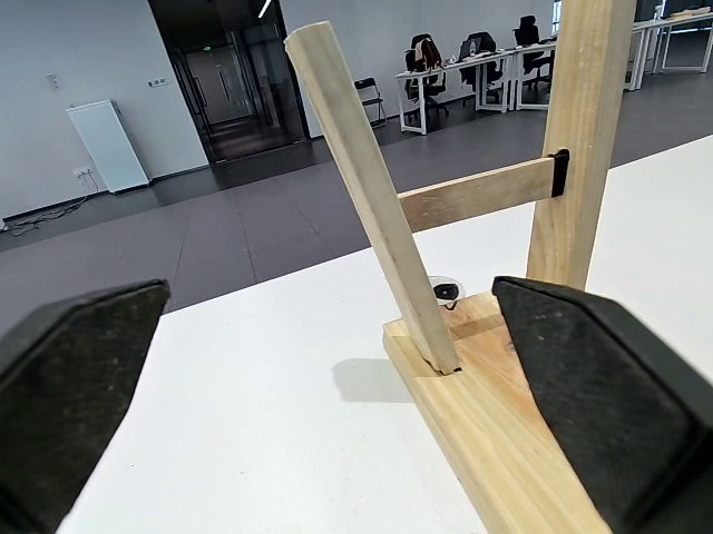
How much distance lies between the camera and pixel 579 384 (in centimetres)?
6.5

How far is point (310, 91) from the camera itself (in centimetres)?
17.3

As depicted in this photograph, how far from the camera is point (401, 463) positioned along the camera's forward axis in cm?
21.9

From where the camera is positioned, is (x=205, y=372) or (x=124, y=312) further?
(x=205, y=372)

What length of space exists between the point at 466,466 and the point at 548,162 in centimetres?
19.7

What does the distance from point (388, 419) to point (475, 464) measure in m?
0.069

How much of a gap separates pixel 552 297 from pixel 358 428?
209 mm

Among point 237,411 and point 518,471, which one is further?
point 237,411

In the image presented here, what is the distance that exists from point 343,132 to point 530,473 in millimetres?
211

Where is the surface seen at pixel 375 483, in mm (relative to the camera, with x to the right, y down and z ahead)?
(15, 128, 211)

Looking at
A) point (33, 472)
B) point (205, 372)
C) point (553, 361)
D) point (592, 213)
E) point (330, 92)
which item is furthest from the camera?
point (205, 372)

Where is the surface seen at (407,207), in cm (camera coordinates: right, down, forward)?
(3.3, -4.4, 20.6)

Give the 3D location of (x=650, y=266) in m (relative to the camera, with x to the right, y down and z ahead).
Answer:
(0.312, -0.013, 0.353)

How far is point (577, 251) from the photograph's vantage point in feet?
0.776

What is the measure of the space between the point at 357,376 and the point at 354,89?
0.219 m

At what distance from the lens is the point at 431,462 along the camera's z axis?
216 millimetres

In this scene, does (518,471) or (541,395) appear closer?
(541,395)

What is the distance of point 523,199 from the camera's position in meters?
0.222

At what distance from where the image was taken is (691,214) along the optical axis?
1.411ft

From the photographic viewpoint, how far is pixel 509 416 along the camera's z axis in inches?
8.58

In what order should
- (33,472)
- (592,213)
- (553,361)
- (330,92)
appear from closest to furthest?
(33,472) < (553,361) < (330,92) < (592,213)

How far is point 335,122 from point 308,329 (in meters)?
0.240

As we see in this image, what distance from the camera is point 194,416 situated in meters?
0.289
